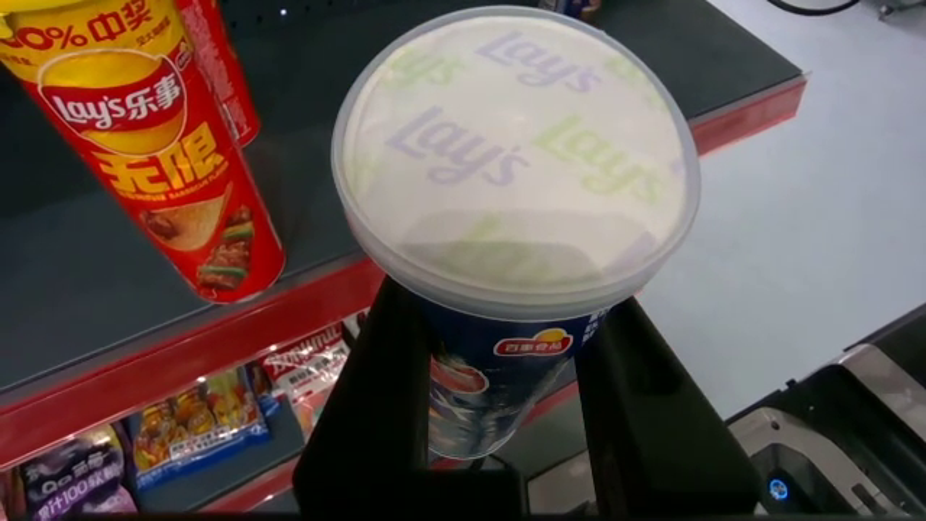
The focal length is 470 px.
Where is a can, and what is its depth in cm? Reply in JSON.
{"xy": [97, 57], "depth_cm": 16.1}
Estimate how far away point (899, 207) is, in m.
1.710
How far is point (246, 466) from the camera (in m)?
0.633
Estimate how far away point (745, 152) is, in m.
1.770
